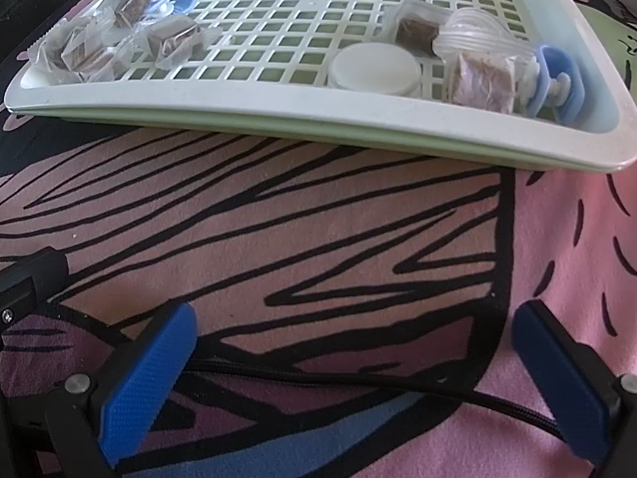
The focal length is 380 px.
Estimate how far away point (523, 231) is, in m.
0.131
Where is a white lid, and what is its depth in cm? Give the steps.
Pixel: (384, 69)
Opposite edges: (331, 62), (420, 73)
Size in pixels = √((420 − 331)² + (73 − 62)²) = 90 px
Physical size ≈ 3.7 cm
Depth = focal length × physical size / size in pixels = 380 × 3.7 / 90 = 15.6 cm
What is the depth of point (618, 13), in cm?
25.8
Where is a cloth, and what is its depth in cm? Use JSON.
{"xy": [309, 256], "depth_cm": 12.7}
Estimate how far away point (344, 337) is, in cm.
11.0
